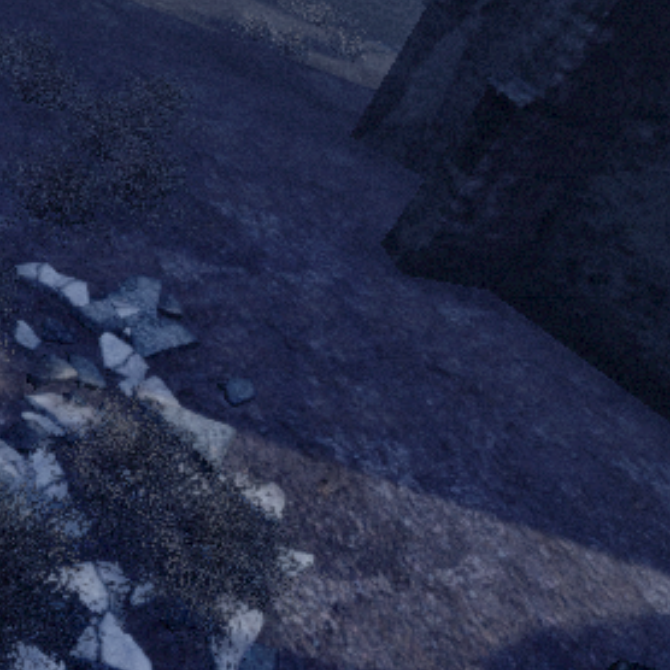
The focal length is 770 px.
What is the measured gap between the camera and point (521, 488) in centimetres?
714

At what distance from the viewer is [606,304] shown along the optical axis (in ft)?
30.9

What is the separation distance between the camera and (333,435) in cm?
641

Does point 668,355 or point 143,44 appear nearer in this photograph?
point 668,355

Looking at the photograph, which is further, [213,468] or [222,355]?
[222,355]

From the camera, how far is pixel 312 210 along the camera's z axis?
9421 millimetres

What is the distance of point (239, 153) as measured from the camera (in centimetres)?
975

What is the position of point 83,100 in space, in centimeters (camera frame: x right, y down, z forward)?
(-282, -264, 806)

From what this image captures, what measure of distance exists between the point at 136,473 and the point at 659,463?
18.9ft

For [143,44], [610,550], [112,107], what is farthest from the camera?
[143,44]

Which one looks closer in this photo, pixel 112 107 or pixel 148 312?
pixel 148 312

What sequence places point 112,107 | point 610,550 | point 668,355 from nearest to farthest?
point 610,550
point 112,107
point 668,355

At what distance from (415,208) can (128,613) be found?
6.16 meters

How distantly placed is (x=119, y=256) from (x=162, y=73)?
499 centimetres

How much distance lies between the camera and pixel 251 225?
8.42 metres

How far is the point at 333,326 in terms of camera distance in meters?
7.65

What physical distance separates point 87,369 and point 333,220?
471 cm

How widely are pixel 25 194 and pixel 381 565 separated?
13.5ft

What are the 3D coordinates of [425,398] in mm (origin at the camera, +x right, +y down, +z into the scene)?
(732, 550, 7465)

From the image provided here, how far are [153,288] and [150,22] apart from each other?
24.8ft

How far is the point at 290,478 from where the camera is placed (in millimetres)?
5775

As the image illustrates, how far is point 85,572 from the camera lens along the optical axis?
4229 mm

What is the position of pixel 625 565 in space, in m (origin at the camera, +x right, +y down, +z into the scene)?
(2.19, 1.80, 7.03)
